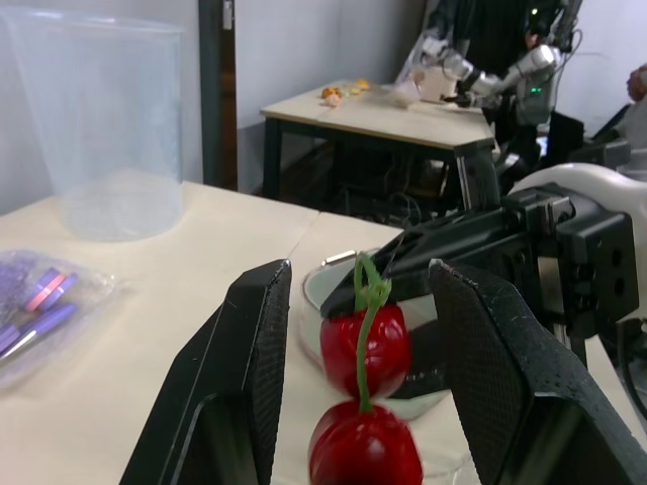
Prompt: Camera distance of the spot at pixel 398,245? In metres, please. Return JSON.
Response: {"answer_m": 0.120}

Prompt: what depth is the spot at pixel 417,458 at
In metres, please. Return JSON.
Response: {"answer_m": 0.092}

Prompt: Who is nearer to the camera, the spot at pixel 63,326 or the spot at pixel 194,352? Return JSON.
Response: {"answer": "spot at pixel 194,352"}

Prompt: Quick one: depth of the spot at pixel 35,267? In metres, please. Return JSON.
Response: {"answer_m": 0.391}

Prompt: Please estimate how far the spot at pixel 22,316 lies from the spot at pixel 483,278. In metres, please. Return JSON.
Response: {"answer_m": 0.420}

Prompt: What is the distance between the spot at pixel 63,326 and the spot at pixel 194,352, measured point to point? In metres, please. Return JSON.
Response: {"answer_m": 0.392}

